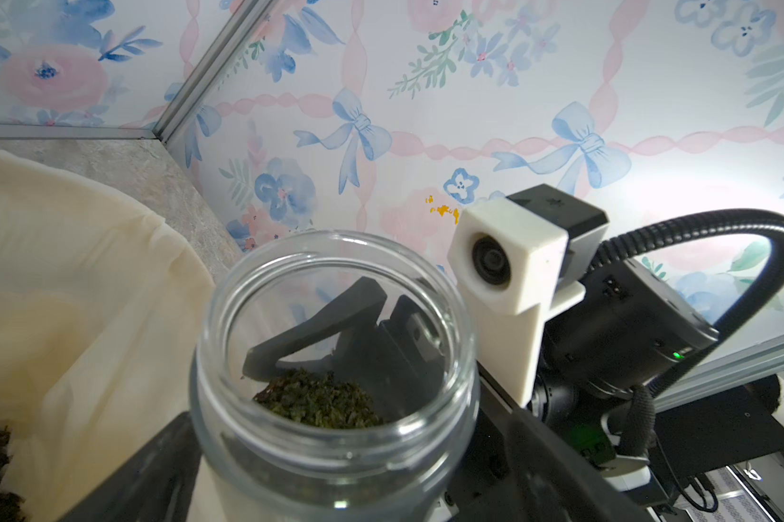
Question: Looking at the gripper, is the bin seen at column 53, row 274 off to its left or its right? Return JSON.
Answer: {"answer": "left"}

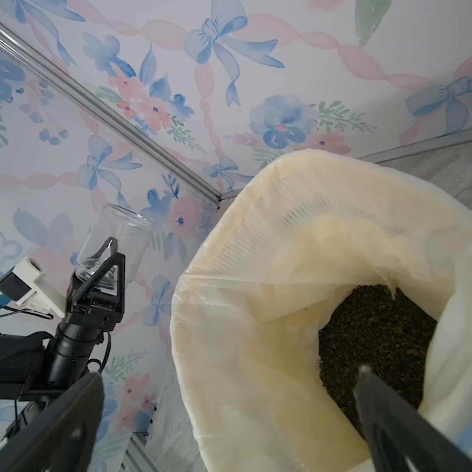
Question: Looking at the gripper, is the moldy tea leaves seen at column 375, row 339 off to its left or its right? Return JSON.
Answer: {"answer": "right"}

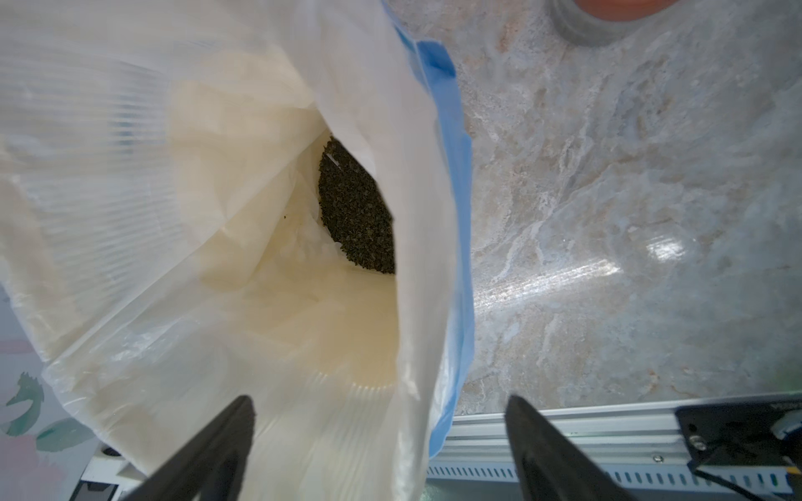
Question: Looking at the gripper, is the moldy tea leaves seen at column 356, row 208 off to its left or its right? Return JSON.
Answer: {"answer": "left"}

